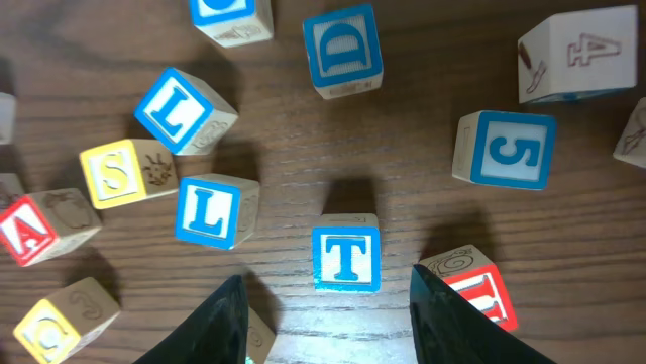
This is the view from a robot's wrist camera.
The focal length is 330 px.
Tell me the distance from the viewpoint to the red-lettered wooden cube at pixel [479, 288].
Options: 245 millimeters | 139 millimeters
139 millimeters
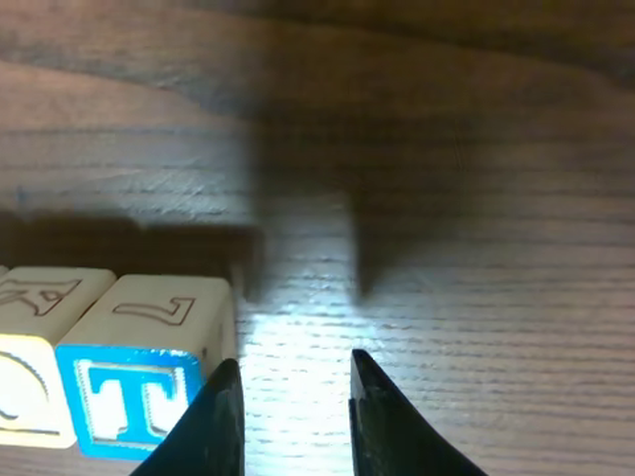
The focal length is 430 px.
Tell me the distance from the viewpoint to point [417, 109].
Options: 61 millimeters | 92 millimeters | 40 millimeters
92 millimeters
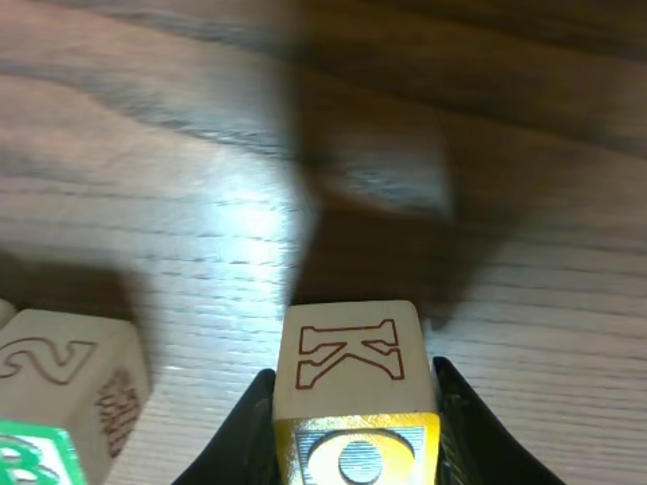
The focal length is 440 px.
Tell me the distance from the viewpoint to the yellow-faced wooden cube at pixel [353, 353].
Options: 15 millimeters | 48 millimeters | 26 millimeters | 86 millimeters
86 millimeters
